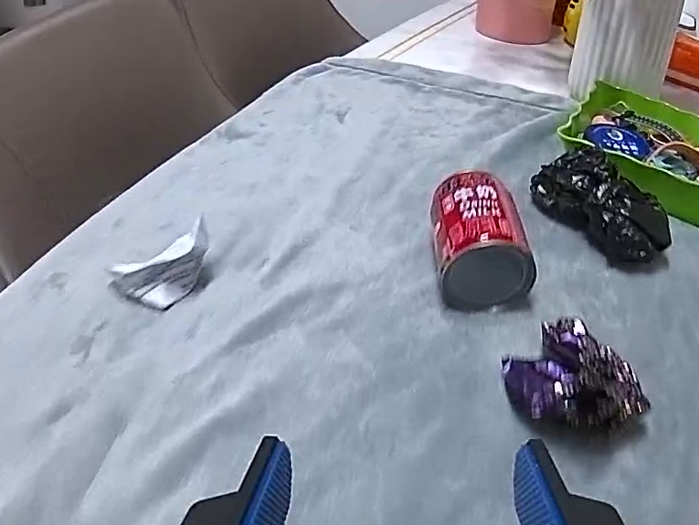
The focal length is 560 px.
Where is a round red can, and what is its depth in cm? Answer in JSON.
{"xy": [483, 250], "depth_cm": 34.0}
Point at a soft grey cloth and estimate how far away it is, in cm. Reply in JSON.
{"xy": [310, 292], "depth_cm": 38.3}
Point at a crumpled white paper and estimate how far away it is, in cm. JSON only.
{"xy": [164, 272], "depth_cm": 36.4}
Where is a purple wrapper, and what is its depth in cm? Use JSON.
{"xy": [572, 379], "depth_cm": 30.2}
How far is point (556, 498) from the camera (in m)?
0.098
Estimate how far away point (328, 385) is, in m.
0.330
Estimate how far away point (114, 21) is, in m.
0.630
